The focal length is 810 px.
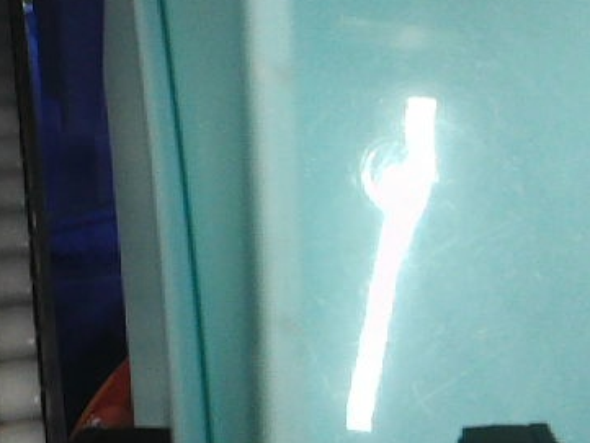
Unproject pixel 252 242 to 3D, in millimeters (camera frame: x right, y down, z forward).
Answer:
(-4, 2, 83)

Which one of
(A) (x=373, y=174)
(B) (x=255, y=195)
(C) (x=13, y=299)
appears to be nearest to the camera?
(B) (x=255, y=195)

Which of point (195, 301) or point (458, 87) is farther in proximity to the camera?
point (458, 87)

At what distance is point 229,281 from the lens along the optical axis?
0.295 ft

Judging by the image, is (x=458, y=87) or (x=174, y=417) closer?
(x=174, y=417)

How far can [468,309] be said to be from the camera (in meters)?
0.21

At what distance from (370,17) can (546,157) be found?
6.1 cm

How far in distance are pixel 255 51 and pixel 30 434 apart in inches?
13.39

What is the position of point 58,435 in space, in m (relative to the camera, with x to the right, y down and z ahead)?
(-0.109, 0.099, 0.374)

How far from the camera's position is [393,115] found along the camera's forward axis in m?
0.20

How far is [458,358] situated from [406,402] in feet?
0.06

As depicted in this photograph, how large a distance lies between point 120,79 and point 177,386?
0.325 ft

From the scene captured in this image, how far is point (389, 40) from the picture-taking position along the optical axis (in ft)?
0.67

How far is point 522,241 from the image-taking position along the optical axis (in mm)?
213

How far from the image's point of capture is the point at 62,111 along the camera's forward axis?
49.8cm

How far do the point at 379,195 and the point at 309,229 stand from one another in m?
0.02

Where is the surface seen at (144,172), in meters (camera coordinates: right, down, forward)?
(-0.023, -0.007, 0.123)

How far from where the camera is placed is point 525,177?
8.41 inches

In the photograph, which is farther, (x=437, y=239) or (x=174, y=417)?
(x=437, y=239)

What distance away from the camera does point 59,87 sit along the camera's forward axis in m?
0.49

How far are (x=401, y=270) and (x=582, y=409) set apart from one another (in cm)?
6.4

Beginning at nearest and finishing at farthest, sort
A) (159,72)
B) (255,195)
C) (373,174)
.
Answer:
(255,195) < (159,72) < (373,174)

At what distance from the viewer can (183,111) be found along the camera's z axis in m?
0.10
